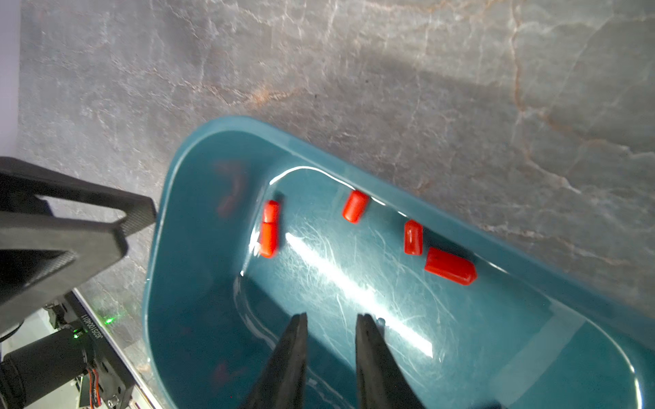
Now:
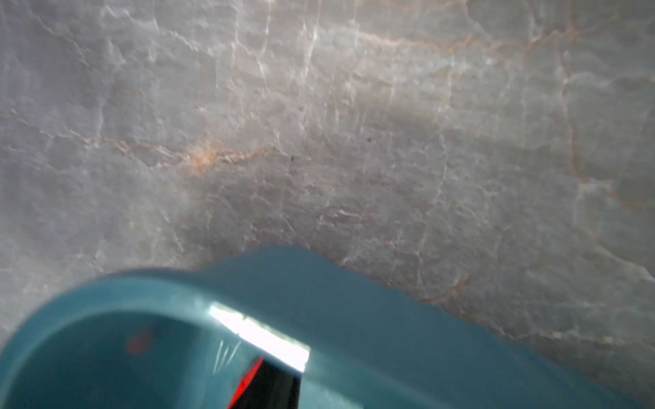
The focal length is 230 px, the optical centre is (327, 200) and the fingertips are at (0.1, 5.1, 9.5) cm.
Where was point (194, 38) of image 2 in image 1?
[259, 14]
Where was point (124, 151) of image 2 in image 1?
[214, 93]
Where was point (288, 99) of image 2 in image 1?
[315, 54]
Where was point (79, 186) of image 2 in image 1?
[188, 117]
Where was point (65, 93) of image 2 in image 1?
[183, 56]
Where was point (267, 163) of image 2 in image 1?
[300, 99]
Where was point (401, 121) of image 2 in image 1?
[390, 67]
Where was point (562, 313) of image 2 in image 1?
[496, 212]
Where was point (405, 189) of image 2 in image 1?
[389, 117]
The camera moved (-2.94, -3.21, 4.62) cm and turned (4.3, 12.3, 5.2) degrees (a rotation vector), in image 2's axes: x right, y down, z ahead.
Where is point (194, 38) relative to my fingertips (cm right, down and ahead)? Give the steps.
Match in image 1: (259, 14)
Lens distortion: small
Without the rotation = (259, 14) rotated by (-4.3, -12.3, -5.2) degrees = (189, 34)
Disparity in x = 189 - 194 = -5 px, too small to triangulate
Depth by eye ~ 10.5 cm
Right of the camera ~ -6.1 cm
Down from the camera ~ -6.9 cm
Offset = (right, down, depth) - fingertips = (-6.1, -6.9, 10.5) - (0.1, 5.1, 9.5) = (-6.2, -12.0, 1.0) cm
Is that point where the fingertips would close? no
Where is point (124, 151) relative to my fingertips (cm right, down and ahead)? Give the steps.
Match in image 1: (214, 93)
Lens distortion: small, but non-square pixels can throw off triangulation
Depth by eye ~ 11.6 cm
Right of the camera ~ -10.3 cm
Down from the camera ~ -2.3 cm
Offset = (right, down, depth) - fingertips = (-10.3, -2.3, 11.6) - (0.1, 5.1, 9.5) = (-10.4, -7.4, 2.1) cm
Is that point where the fingertips would close? no
